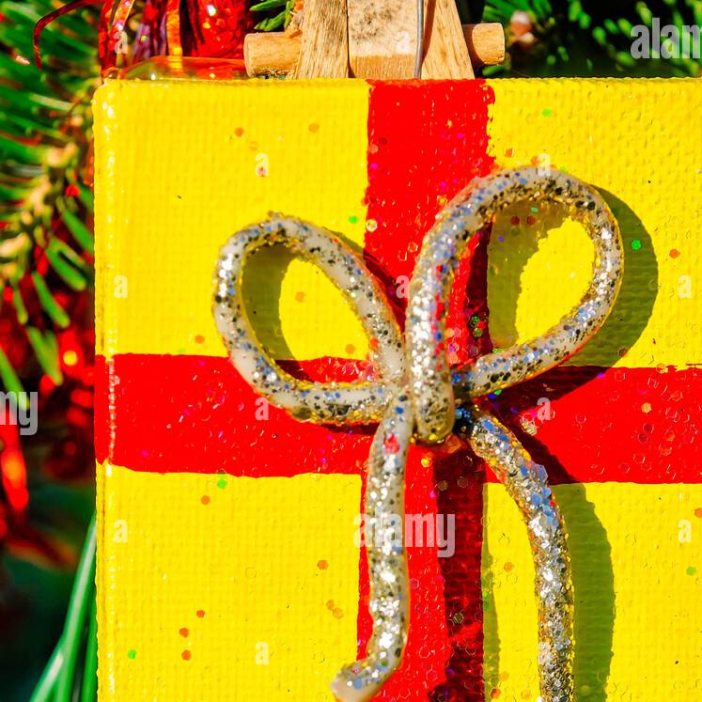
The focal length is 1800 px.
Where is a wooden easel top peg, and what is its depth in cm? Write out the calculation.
Location: (375, 21)
Opposite edges: (244, 39), (498, 23)
Size in pixels = √((498 - 244)² + (39 - 23)²) = 255 px
Real size ≈ 2.7 cm
Distance from the camera = focal length · real size / size in pixels = 1800 · 2.7 / 255 = 19.1 cm
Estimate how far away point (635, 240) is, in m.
0.189
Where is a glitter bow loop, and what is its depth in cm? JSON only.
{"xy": [438, 413], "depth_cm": 17.9}
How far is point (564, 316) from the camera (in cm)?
18.7
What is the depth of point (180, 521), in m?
0.187
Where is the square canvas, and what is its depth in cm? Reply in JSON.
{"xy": [294, 491], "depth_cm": 18.8}
